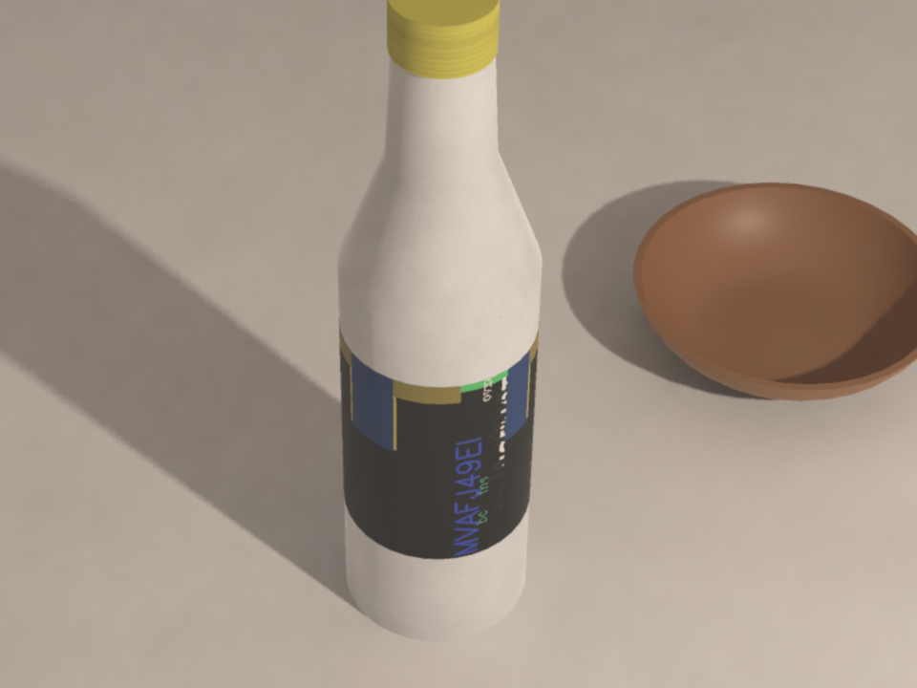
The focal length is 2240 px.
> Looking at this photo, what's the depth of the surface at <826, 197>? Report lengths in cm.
85.7
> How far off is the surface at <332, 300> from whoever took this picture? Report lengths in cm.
84.9
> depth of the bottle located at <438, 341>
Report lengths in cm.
63.8
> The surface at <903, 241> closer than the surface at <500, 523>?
No.
